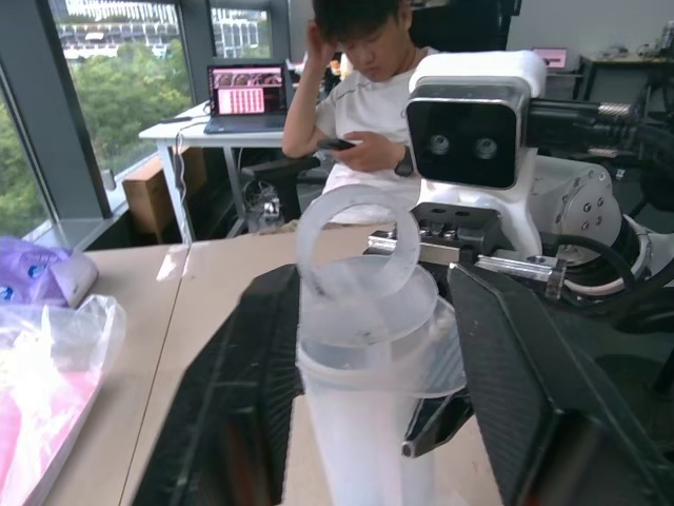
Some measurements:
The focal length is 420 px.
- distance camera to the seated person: 1.037m
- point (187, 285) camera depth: 0.489m
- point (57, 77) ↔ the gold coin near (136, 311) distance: No gold coin in view
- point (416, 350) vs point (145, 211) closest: Point (416, 350)
